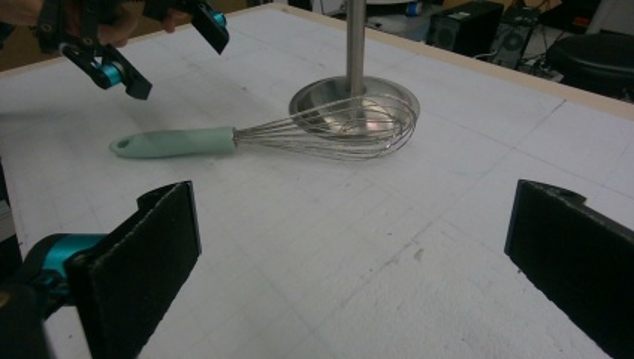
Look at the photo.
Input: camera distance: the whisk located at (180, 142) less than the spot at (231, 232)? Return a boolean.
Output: false
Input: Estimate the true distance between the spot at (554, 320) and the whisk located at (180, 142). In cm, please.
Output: 31.2
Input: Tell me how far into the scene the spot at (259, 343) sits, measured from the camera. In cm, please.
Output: 18.4
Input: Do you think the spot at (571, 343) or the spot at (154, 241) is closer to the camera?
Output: spot at (154, 241)
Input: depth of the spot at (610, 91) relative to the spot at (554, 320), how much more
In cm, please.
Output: 72.3
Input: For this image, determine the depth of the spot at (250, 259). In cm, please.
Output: 22.6
